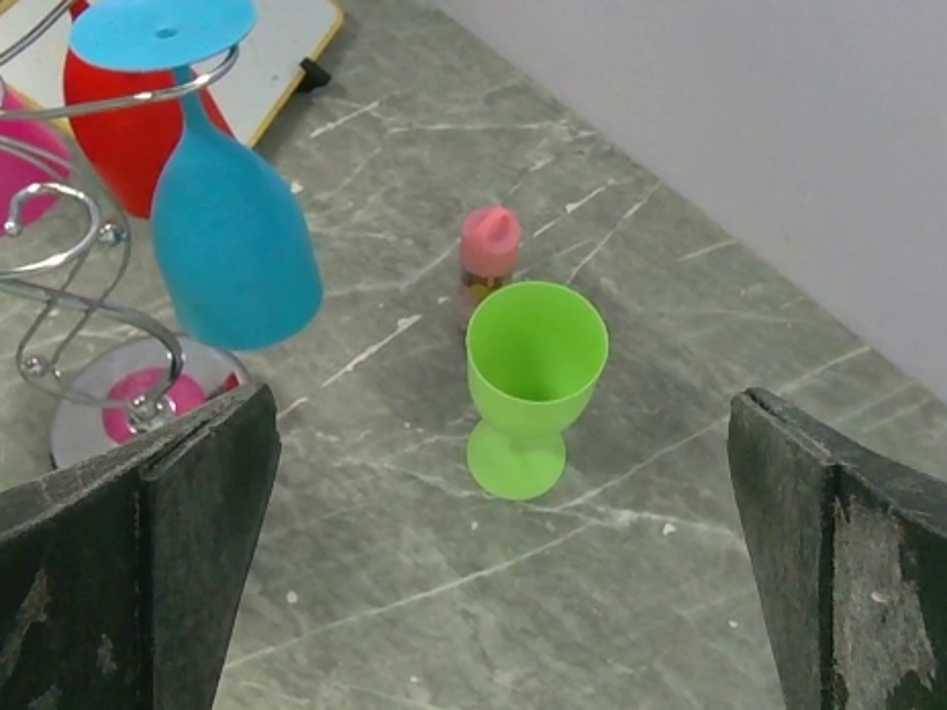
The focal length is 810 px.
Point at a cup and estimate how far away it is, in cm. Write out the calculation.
Pixel: (539, 339)
Opposite edges: (470, 390), (592, 390)
Span in the image = 592 - 470 = 122 px
Real span ~ 7.1 cm
Distance = focal length * real span / span in the image = 810 * 7.1 / 122 = 47.1 cm
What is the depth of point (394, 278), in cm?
68.3
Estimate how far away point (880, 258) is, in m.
0.632
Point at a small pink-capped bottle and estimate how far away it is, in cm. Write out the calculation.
Pixel: (492, 233)
Opposite edges: (462, 265), (515, 268)
Span in the image = sqrt((515 - 462)**2 + (268 - 265)**2) = 53 px
Real span ~ 3.8 cm
Distance = focal length * real span / span in the image = 810 * 3.8 / 53 = 58.1 cm
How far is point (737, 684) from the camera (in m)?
0.529
